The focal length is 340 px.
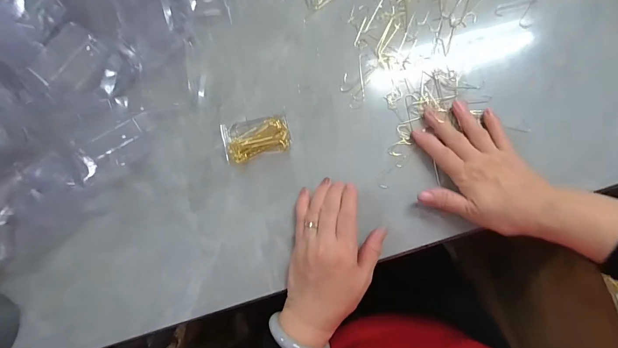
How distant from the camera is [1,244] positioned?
38.2 centimetres

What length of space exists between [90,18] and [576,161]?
0.566 m

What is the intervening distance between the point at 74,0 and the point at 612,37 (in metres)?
0.641

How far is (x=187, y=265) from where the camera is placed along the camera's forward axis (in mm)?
384

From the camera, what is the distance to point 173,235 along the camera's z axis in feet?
1.286

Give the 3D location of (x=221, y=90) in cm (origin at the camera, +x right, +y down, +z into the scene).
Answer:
(-10.9, -10.4, 42.7)

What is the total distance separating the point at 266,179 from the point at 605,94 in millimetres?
430

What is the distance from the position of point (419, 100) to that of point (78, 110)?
40.0cm

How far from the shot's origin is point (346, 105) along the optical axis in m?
0.418

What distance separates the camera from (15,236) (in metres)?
0.384

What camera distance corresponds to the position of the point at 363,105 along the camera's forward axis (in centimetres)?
41.7

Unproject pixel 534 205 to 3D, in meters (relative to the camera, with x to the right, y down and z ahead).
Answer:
(0.211, 0.029, 0.321)

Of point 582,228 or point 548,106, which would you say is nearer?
point 582,228

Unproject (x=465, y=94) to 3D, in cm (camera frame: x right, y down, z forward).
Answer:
(19.0, -9.6, 41.7)

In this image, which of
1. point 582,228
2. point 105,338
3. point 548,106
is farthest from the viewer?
point 548,106

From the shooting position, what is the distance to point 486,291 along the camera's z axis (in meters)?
0.796

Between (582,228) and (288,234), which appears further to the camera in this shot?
(288,234)

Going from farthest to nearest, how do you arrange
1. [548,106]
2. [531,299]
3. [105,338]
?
[531,299], [548,106], [105,338]

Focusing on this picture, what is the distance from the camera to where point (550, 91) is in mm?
430

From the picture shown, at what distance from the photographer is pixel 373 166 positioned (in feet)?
1.323

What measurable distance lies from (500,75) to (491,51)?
33 mm

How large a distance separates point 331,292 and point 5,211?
1.195 feet
